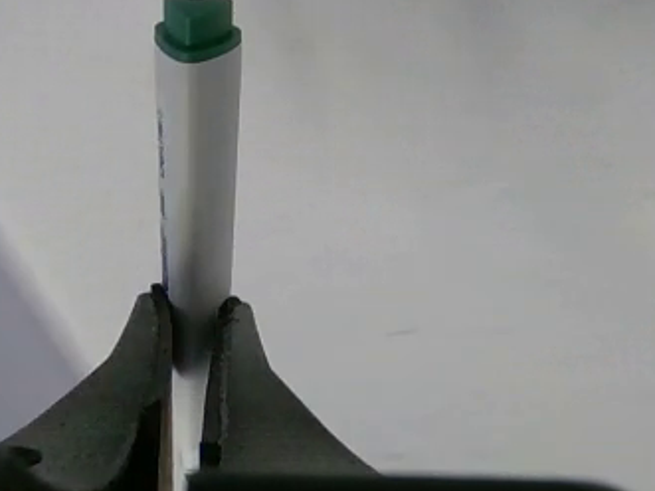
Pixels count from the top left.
The scene depth at the point at (66,50) is 345 millimetres.
The camera is separated from the point at (537,210) by 253 millimetres.
Of the point at (398,193) and the point at (226,394), the more remote from the camera is the point at (398,193).
From the lens, the point at (321,337) is about 356 millimetres away.
Relative to the camera, the point at (574,232) sits at a depth of 251 millimetres.
The distance between the lens and the point at (283,123) is 294 millimetres.
The distance separating the point at (574,232) and the point at (537,210) is roughly 13 millimetres.
